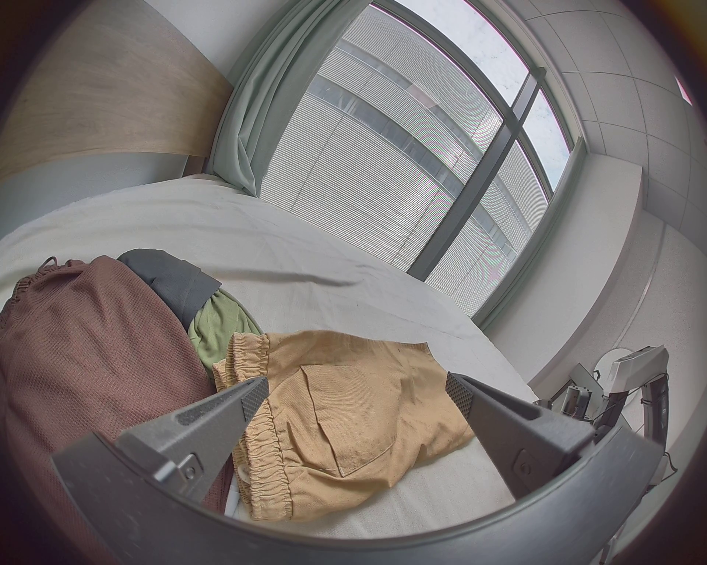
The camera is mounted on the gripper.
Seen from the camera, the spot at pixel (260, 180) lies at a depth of 0.861 meters.
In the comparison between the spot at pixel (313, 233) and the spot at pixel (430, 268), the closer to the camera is the spot at pixel (313, 233).
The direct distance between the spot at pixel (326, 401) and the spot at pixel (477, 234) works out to 1.675 meters.
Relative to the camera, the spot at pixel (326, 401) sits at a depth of 0.181 meters.
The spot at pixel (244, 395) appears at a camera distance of 0.067 meters.
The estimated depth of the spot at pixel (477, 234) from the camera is 1.374 meters.
